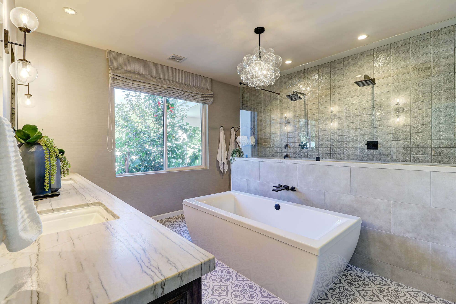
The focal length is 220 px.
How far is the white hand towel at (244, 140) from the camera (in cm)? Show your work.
Edge pixels: (236, 140), (250, 140)
Actual size ~ 23.9 cm
Size in pixels = 250 - 236 = 14 px
Distance = focal length * actual size / size in pixels = 220 * 23.9 / 14 = 375.6 cm
